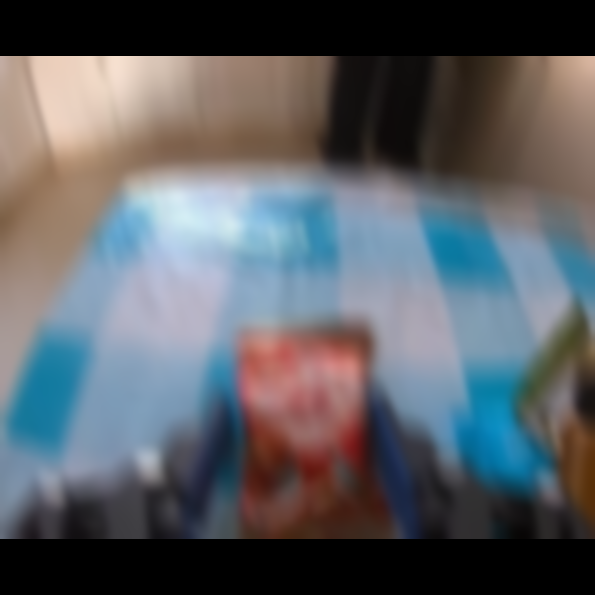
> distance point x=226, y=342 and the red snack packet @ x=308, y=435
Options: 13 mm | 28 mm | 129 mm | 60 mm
60 mm
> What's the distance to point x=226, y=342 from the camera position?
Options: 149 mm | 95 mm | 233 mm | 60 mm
149 mm
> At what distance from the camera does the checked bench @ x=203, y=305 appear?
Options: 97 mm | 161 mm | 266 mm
161 mm
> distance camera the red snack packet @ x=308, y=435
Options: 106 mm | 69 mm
106 mm
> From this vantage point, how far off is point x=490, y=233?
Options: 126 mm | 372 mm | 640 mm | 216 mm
216 mm
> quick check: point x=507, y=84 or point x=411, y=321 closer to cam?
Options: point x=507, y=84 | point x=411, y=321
point x=411, y=321
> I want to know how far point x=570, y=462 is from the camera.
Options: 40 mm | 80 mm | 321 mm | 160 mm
80 mm
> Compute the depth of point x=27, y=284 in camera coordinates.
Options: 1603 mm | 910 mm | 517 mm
910 mm
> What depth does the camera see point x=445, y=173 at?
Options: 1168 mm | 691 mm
1168 mm
